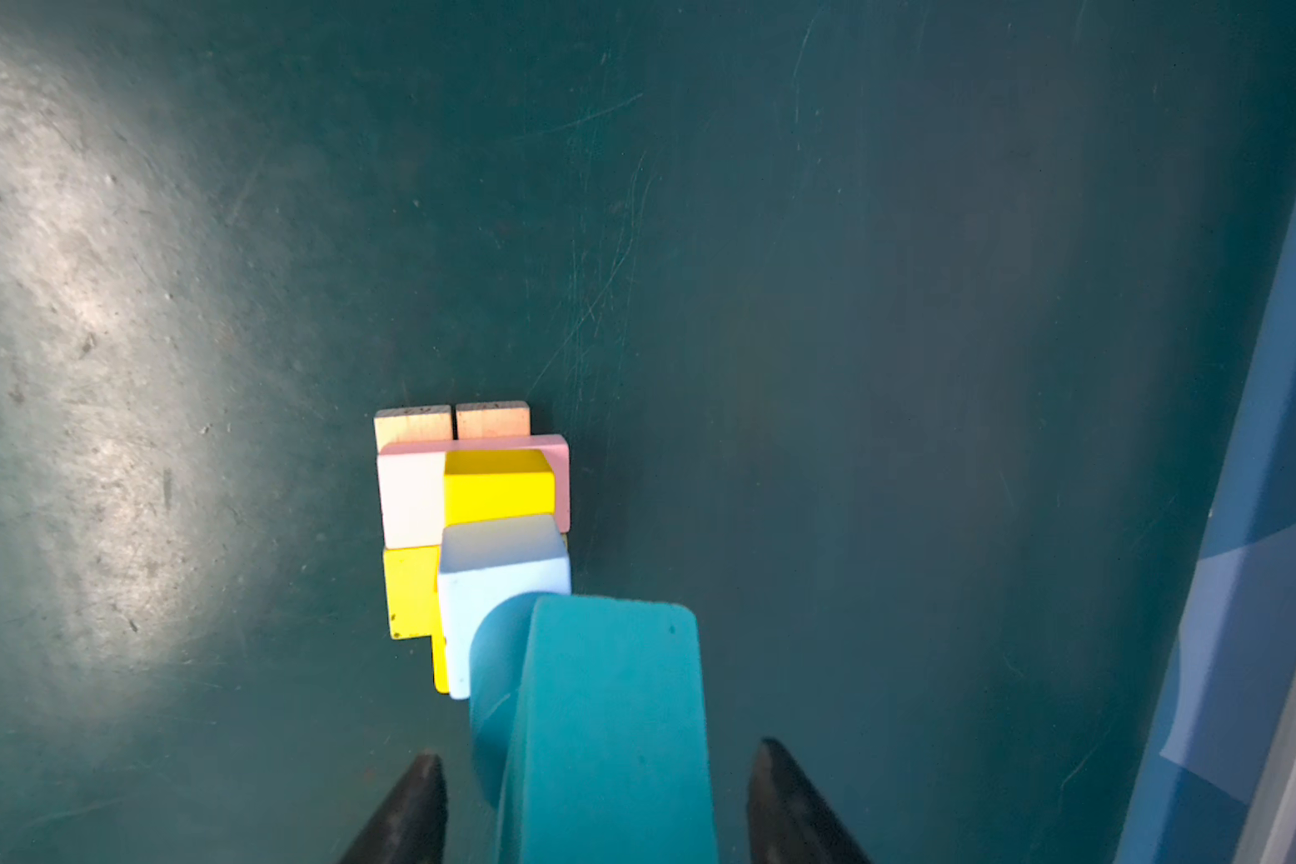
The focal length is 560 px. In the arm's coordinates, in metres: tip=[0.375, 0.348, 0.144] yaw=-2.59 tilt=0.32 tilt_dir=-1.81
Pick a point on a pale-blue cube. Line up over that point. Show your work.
Pale-blue cube: at (500, 563)
Spot straight below the gripper: (577, 778)
Offset right in the image ≈ -0.008 m
Offset up in the image ≈ 0.023 m
Image right, in the arm's axes = (cos(yaw), sin(yaw)) = (cos(-2.59), sin(-2.59)) = (-0.852, -0.524)
Image up, in the arm's axes = (-sin(yaw), cos(yaw)) = (0.524, -0.852)
Move = offset right × image right + offset up × image up = -0.008 × (-0.852, -0.524) + 0.023 × (0.524, -0.852) = (0.019, -0.015) m
New position = tip + move = (0.375, 0.348) + (0.019, -0.015) = (0.394, 0.333) m
Distance to move = √(0.019² + (-0.015)²) = 0.024 m
Lined up before the move (within 0.02 m)? 0.024 ≥ 0.02, so no
